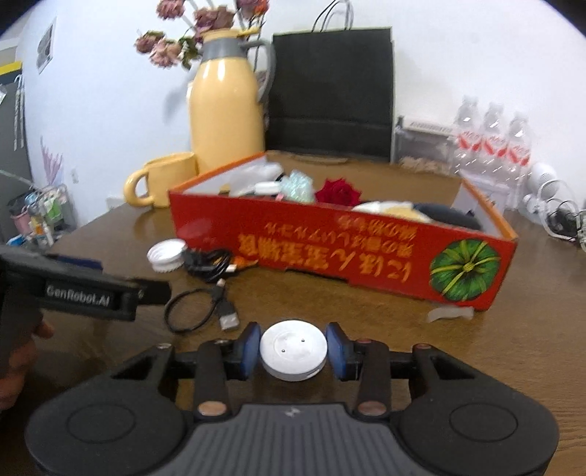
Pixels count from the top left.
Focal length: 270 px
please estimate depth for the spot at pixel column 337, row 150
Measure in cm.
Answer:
Approximately 49.4 cm.
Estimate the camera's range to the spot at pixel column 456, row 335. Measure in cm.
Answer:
About 17.8 cm from the camera.
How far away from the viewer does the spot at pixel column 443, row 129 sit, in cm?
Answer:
It's about 35.7 cm away.
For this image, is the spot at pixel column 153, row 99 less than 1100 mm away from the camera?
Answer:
Yes
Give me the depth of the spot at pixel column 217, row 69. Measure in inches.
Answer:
I'd say 14.4 in.
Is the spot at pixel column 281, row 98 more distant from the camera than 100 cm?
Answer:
No
